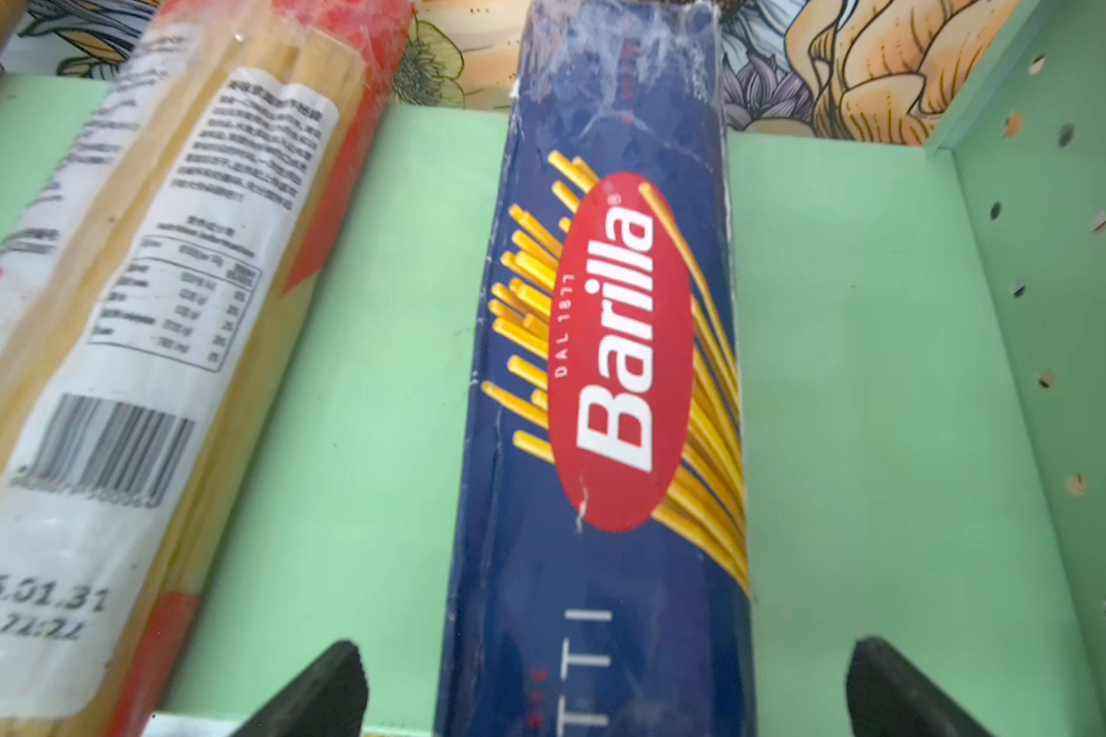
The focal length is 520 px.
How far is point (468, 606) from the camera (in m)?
0.09
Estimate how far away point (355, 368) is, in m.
0.16
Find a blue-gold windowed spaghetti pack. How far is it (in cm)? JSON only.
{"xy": [598, 661], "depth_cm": 8.6}
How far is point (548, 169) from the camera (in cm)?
13.4
